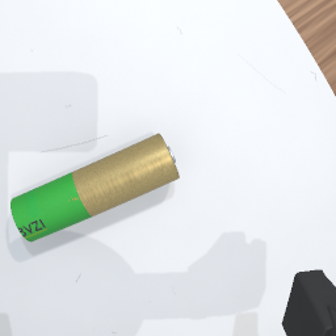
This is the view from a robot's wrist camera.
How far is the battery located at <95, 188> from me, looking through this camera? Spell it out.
sixteen centimetres
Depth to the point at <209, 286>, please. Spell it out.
nineteen centimetres
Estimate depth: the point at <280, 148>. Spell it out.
eighteen centimetres
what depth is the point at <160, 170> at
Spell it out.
sixteen centimetres
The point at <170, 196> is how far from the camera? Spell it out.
eighteen centimetres
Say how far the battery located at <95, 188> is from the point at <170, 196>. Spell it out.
four centimetres
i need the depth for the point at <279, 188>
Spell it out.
nineteen centimetres
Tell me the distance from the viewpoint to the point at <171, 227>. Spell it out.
eighteen centimetres
